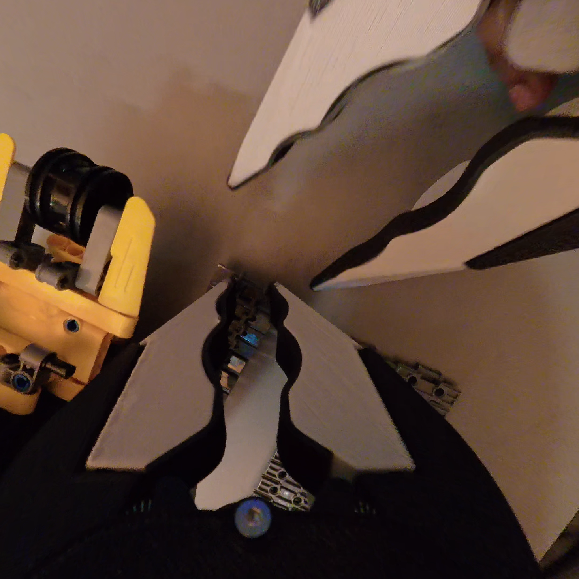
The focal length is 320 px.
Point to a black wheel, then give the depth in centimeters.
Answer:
(76,196), 9.9 centimeters

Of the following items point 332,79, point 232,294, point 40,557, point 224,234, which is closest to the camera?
point 40,557

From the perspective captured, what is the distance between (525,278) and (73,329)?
21.3 centimetres

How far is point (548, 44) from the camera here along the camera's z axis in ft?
0.329

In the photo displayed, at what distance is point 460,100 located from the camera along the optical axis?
170mm

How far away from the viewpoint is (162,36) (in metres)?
0.161

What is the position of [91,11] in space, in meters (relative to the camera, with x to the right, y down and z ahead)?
(-0.098, -0.134, 0.159)

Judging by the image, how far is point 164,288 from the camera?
17.6 cm

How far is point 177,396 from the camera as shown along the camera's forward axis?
7.4cm

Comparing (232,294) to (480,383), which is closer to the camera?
(232,294)

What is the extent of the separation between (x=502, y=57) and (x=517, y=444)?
0.192 meters

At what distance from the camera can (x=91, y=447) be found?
0.197 feet

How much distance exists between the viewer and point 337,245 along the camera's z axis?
17.6 cm

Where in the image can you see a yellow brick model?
[44,307]

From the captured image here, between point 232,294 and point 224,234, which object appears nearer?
point 232,294

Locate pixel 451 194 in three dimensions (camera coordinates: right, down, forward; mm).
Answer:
(50, -29, 110)

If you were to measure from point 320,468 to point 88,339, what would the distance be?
0.090m

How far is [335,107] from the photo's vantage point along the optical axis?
0.353 ft

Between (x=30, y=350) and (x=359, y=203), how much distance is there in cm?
15.6

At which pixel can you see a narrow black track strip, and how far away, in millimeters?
(243, 327), 165 millimeters
